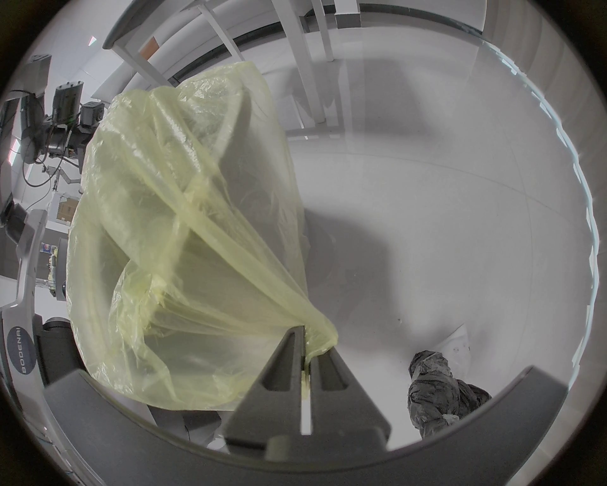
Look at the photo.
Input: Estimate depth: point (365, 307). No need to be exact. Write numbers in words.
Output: Twenty-four centimetres.
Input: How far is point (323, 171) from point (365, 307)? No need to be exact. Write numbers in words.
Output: Twenty-six centimetres.
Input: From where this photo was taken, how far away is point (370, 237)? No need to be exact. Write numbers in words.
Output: Twenty-six centimetres.
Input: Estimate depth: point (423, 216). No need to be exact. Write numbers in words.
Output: Twenty-four centimetres.
